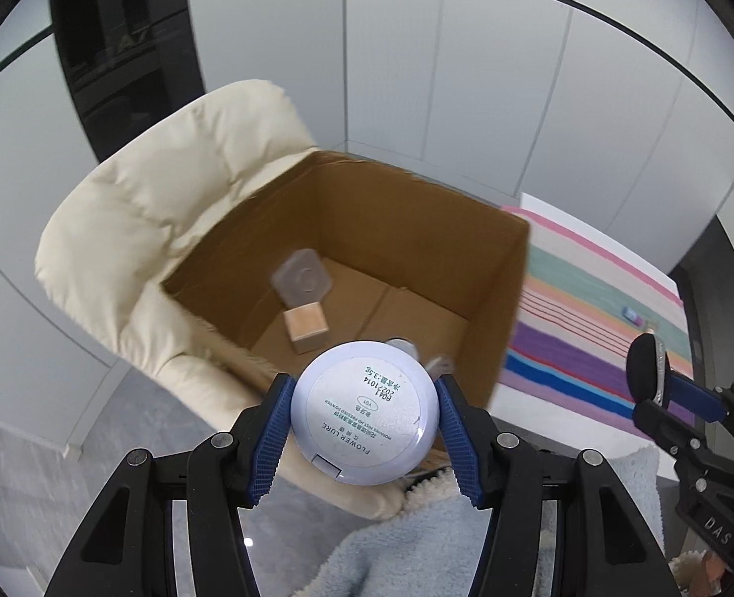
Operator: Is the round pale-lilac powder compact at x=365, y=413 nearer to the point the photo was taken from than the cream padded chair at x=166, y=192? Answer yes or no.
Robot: Yes.
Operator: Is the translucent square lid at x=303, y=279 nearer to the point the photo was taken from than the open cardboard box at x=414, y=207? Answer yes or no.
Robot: No.
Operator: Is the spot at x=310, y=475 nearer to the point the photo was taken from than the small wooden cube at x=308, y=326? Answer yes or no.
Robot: Yes.
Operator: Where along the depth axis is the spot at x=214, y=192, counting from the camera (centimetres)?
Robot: Somewhere near 43.4cm.
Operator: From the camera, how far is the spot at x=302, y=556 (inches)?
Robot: Somewhere near 22.3in.
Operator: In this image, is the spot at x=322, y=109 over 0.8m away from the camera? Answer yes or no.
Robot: Yes.
